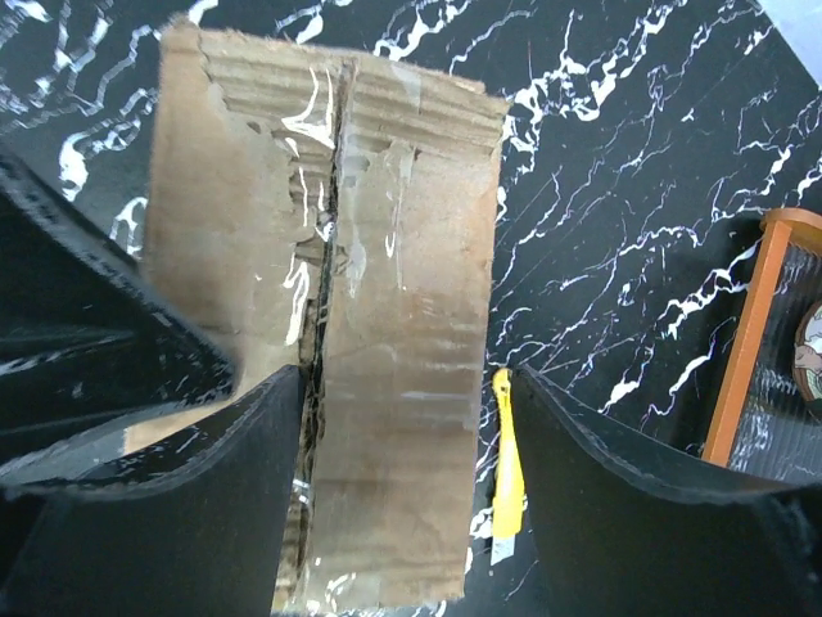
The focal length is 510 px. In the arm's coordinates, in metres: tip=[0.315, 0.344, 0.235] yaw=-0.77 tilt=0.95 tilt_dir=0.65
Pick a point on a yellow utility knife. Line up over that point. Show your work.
Yellow utility knife: at (506, 523)
Where the gripper would land: (409, 379)
Offset right in the image ≈ 0.120 m
Offset up in the image ≈ -0.128 m
Image right, in the arm's axes = (cos(yaw), sin(yaw)) = (cos(-0.77), sin(-0.77)) = (0.718, -0.696)
Image up, in the arm's axes = (-sin(yaw), cos(yaw)) = (0.696, 0.718)
Move = offset right * image right + offset up * image up = 0.120 * (0.718, -0.696) + (-0.128) * (0.696, 0.718) = (-0.003, -0.175) m
New position = tip + move = (0.315, 0.344) + (-0.003, -0.175) = (0.312, 0.169) m
Length of the move = sqrt((-0.003)^2 + (-0.175)^2) = 0.175 m
Lined up before the move (within 0.02 m)? 0.175 >= 0.02, so no
